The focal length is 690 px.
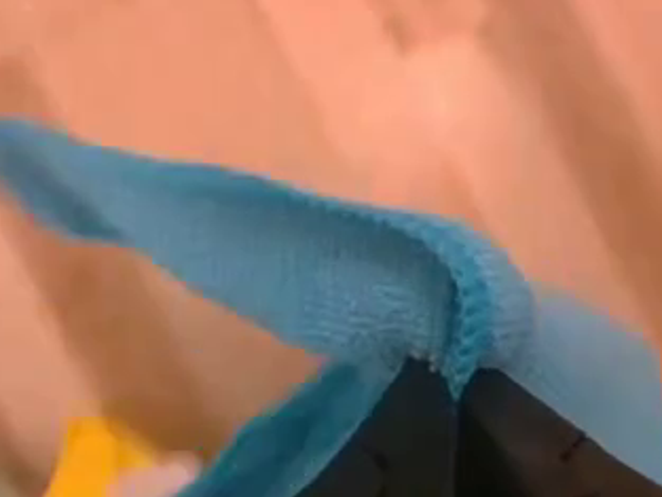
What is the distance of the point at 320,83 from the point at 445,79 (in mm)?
54

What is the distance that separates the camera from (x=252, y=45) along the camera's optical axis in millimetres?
293

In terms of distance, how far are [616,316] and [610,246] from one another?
0.03m

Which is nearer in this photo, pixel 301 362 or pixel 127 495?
pixel 127 495

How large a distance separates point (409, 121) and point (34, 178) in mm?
156

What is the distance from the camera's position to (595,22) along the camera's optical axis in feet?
0.98

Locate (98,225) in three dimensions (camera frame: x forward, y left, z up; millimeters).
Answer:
(285, 94, 9)

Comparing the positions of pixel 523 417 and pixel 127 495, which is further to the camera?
pixel 127 495

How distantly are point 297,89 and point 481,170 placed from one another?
0.282 ft

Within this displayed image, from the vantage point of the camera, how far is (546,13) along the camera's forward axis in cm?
29.9

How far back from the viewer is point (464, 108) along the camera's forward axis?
295 mm

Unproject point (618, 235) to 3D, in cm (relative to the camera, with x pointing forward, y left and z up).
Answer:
(29.6, -12.8, 0.6)

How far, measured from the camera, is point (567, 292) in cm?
29.4

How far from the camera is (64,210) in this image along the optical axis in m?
0.29

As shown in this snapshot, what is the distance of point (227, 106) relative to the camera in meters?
0.29

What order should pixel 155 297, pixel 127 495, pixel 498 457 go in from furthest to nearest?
pixel 155 297 > pixel 127 495 > pixel 498 457

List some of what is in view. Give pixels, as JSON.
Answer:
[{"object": "light blue microfiber towel", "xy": [309, 267]}]

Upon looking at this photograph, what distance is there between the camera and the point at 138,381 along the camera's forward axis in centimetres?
28.6
